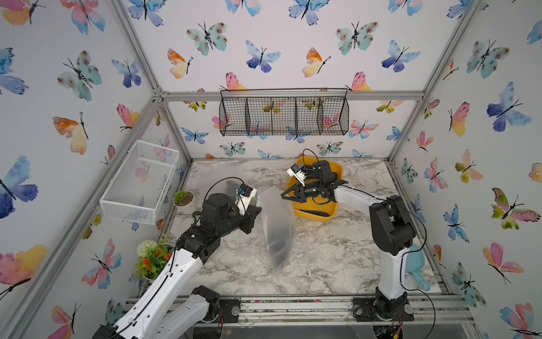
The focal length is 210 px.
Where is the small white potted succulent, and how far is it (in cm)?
(182, 200), 94.7 cm
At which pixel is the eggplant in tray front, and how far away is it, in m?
(324, 214), 0.961 m
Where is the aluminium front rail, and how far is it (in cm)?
(330, 311), 76.4 cm
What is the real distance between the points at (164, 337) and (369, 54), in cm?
111.0
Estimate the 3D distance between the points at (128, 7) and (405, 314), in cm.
142.3
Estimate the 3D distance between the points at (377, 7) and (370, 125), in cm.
50.7
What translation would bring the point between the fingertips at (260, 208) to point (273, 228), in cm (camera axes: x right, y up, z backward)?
4.3, -7.9, -4.3
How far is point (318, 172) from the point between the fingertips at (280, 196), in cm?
18.3
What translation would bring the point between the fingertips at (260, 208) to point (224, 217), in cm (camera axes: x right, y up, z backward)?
-8.3, -0.1, 16.5
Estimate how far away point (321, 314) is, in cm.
74.8
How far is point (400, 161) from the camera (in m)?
1.20
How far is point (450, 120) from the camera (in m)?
0.83
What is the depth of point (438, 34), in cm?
79.3
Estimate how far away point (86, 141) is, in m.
0.64
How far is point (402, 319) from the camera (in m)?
0.73
